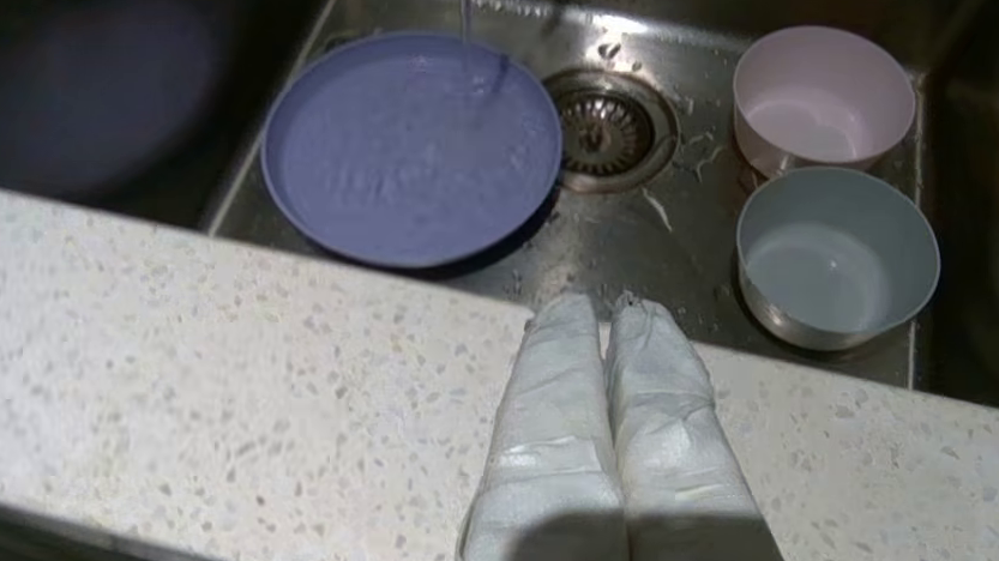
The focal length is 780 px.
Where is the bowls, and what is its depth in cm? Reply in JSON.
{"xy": [837, 255], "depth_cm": 51.6}
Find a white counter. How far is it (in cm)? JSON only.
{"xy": [115, 372], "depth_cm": 24.1}
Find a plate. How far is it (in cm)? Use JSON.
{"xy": [411, 146], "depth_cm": 54.4}
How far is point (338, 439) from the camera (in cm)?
23.2
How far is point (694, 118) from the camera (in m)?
0.579
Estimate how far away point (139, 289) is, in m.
0.254
